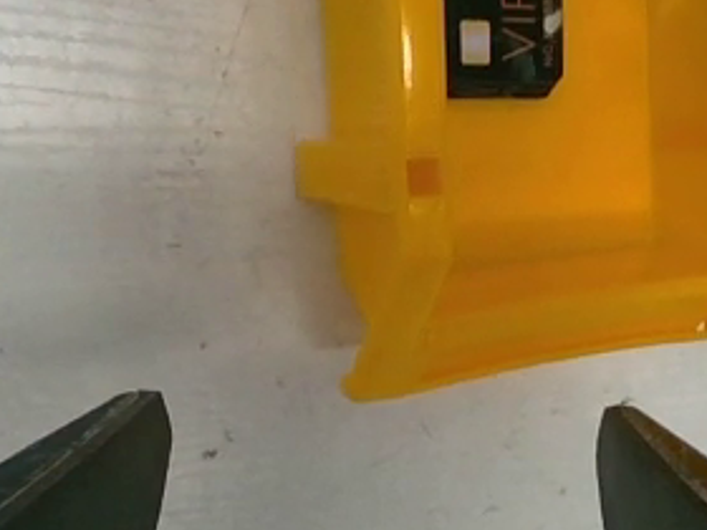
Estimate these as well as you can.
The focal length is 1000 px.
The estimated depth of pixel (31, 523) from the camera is 101 millimeters.
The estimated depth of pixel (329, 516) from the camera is 272 millimeters.
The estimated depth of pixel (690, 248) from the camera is 276 millimeters.
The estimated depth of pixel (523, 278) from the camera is 254 millimeters.
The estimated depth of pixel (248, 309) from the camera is 259 millimeters.
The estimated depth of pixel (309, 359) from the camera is 266 millimeters.
